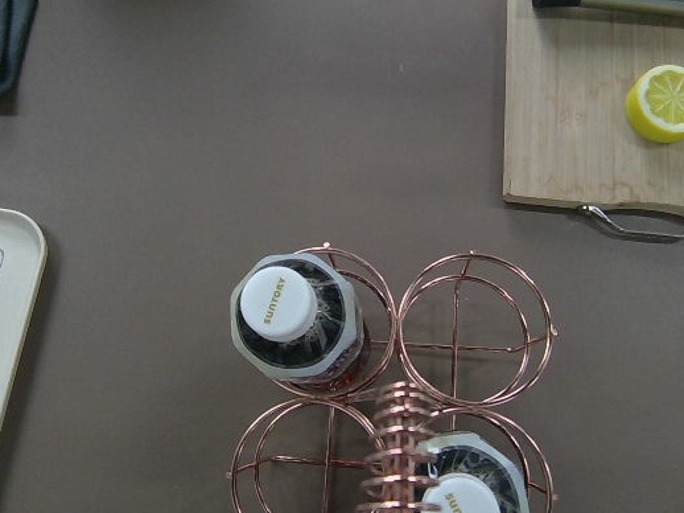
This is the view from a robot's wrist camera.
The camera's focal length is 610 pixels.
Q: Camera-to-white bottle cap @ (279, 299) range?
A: 262 millimeters
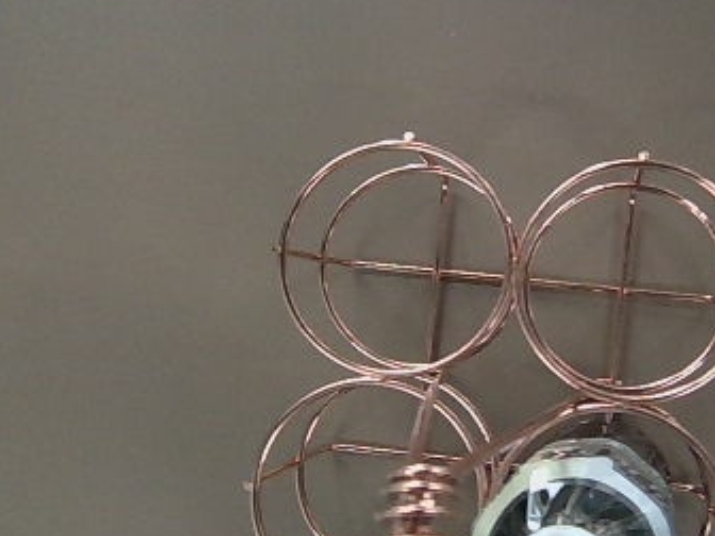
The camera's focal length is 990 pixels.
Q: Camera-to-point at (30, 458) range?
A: 505 millimeters
